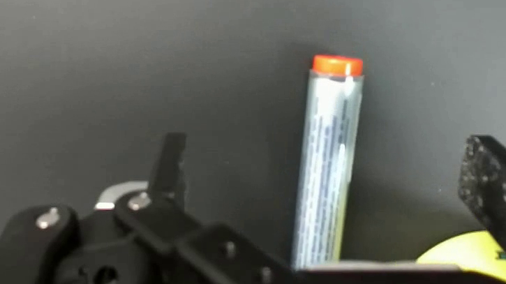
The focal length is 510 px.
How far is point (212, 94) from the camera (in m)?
0.192
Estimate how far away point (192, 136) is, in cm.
19.4
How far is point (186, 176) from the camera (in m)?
0.196
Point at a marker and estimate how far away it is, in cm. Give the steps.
Location: (336, 75)
Opposite edges: (301, 160), (351, 166)
Span in pixels = √((351 − 301)² + (166 − 160)²) = 50 px
Actual span ≈ 1.8 cm
Distance from the camera = focal length × actual span / span in pixels = 510 × 1.8 / 50 = 18.4 cm
